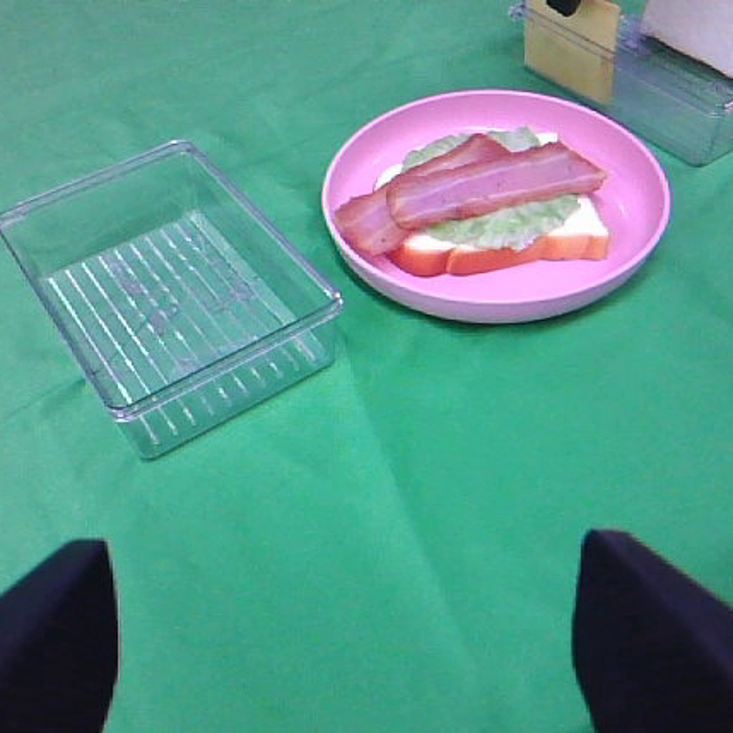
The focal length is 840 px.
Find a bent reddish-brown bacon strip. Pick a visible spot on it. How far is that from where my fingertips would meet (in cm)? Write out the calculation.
Where the fingertips would meet: pixel (341, 594), depth: about 12.1 cm
Bent reddish-brown bacon strip: pixel (544, 171), depth: about 52.6 cm
Ahead = object depth - fingertip depth = 52.6 - 12.1 = 40.5 cm
Right of the fingertips: about 12.6 cm
Down from the fingertips: about -15.7 cm
Straight-line distance = sqrt(ahead^2 + right^2 + down^2) = sqrt(40.5^2 + 12.6^2 + (-15.7)^2) = 45.2 cm
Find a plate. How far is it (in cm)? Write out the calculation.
Location: (528, 291)
Opposite edges: (322, 205), (668, 205)
Span in pixels = 668 - 322 = 346 px
Real span: about 20.8 cm
Distance = focal length * real span / span in pixels = 840 * 20.8 / 346 = 50.5 cm
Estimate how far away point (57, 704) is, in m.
0.098
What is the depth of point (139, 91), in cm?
68.2
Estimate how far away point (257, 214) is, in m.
0.489
